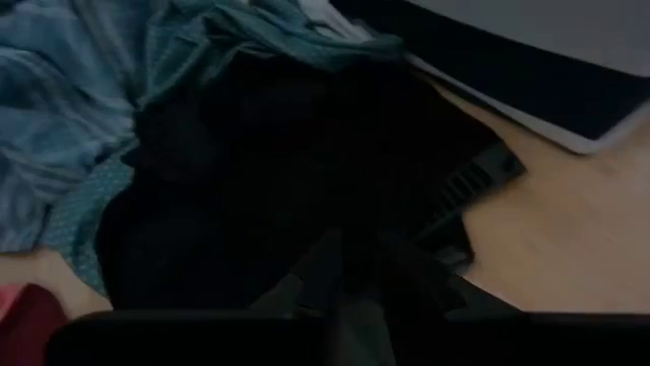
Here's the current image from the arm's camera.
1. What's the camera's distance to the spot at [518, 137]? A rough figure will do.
Roughly 28 centimetres.
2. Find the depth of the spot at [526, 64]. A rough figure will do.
The depth is 22 centimetres.
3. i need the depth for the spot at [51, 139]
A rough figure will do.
I'd estimate 30 centimetres.
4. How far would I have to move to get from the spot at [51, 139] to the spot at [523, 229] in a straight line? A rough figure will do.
That's roughly 41 centimetres.
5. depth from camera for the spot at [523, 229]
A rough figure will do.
I'd say 24 centimetres.
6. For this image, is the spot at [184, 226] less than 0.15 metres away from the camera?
no
